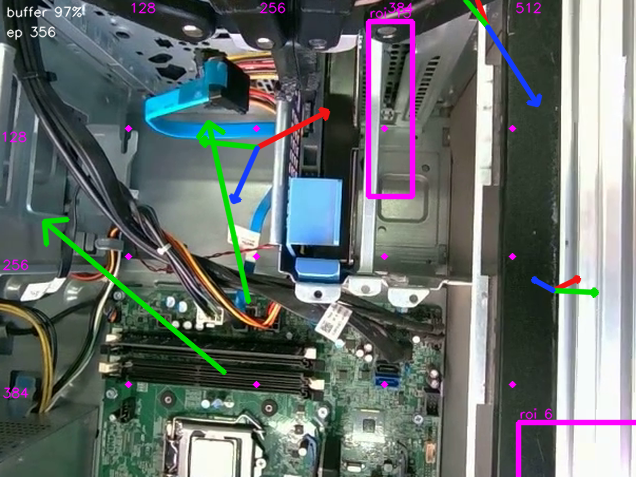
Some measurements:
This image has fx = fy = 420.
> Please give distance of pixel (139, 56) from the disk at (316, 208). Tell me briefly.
Roughly 18.5 cm.
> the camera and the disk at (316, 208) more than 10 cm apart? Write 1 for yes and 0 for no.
1
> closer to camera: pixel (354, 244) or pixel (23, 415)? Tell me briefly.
The nearer one is pixel (354, 244).
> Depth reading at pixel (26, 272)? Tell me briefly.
Looks like 22.7 cm.
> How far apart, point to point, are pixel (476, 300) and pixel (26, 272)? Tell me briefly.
roughly 22.8 cm
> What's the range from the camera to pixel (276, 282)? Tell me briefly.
Maybe 24.6 cm.
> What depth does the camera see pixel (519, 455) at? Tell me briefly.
It's roughly 13.4 cm from the lens.
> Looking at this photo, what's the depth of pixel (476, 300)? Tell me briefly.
14.5 cm from the camera.
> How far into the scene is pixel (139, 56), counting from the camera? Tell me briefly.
About 26.4 cm.
